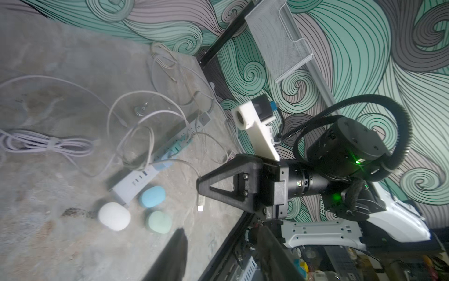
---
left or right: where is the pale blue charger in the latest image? left
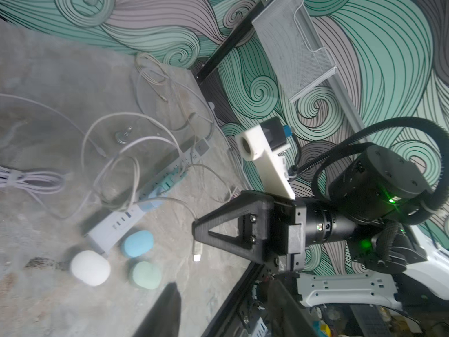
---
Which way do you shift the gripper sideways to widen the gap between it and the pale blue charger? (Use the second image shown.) right
